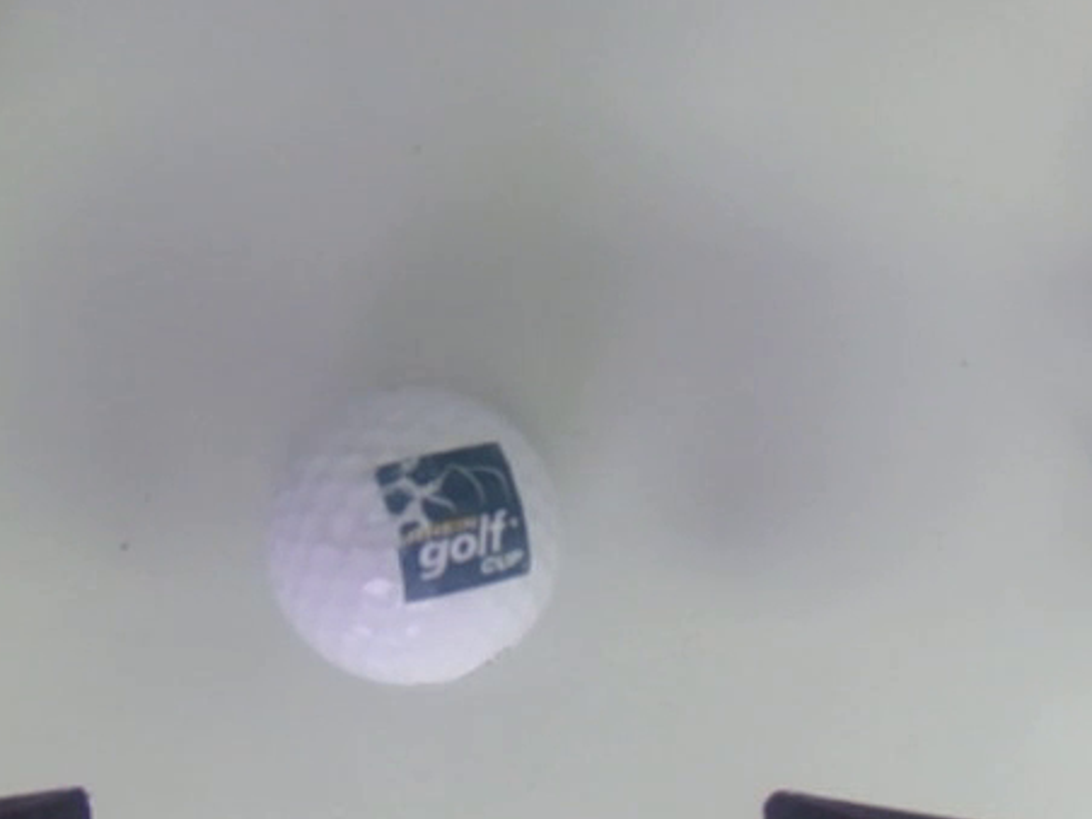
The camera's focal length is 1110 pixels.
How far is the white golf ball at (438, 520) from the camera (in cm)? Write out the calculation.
Actual size ≈ 4.0 cm
Edge pixels: (307, 643), (523, 442)
Size in pixels = √((523 − 307)² + (643 − 442)²) = 295 px
Distance from the camera = focal length × actual size ÷ size in pixels = 1110 × 4.0 ÷ 295 = 15.1 cm
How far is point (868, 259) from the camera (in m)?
0.19
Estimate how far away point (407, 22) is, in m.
0.20
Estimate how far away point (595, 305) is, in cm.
19.0
